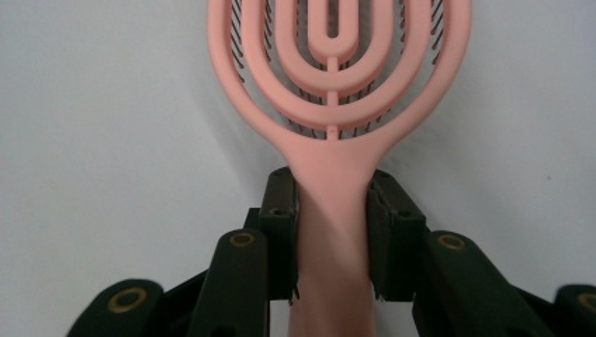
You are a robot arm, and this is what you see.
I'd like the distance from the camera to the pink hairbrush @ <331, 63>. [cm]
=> Estimated at 7.5 centimeters.
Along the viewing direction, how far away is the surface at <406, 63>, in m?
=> Around 0.072 meters.
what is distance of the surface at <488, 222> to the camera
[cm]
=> I'd estimate 11.3 centimeters.
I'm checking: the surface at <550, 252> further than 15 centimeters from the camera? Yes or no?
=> No
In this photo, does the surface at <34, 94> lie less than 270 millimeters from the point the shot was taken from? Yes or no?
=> Yes
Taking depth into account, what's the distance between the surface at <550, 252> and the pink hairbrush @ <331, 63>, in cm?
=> About 10.7 centimeters.
